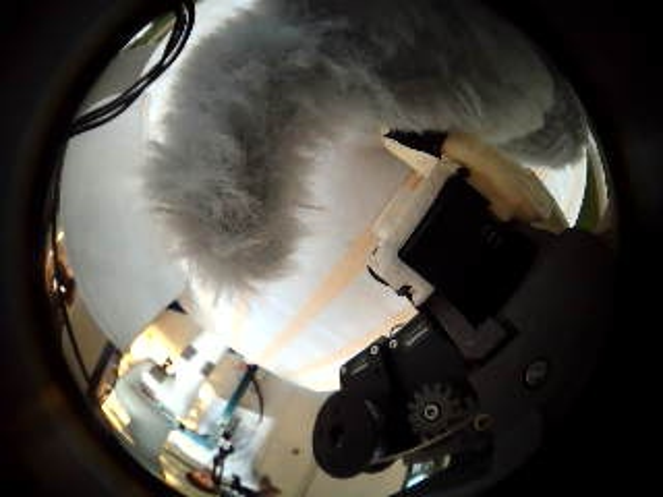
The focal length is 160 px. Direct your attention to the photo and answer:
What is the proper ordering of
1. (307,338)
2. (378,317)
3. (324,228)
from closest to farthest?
(324,228)
(378,317)
(307,338)

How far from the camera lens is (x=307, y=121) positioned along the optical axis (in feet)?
0.228

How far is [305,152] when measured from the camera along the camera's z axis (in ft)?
0.256

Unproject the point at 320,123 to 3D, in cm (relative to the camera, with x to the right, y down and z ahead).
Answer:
(-0.6, -6.3, 6.9)

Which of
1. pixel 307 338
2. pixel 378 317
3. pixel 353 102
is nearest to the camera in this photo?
pixel 353 102

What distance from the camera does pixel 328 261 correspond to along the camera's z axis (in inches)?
4.24

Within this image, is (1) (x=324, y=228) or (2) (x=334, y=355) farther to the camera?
(2) (x=334, y=355)

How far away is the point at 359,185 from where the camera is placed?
0.081m

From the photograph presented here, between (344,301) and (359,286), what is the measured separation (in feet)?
0.066

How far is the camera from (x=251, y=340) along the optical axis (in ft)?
0.716

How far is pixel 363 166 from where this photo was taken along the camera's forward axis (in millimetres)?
76

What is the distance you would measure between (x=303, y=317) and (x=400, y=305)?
0.092 meters

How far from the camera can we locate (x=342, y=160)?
76 mm

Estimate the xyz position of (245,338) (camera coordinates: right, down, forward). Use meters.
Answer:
(-0.145, 0.160, 0.221)

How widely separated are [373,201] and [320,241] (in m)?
0.042

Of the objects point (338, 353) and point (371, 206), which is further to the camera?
point (338, 353)

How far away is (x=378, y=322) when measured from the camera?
126mm

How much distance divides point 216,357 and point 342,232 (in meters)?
0.477

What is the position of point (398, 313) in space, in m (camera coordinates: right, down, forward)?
(0.055, 0.056, 0.116)

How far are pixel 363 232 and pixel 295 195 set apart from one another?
4.6 centimetres

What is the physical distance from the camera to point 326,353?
0.569 feet

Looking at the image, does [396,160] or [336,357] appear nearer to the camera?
[396,160]

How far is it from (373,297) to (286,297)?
0.076m
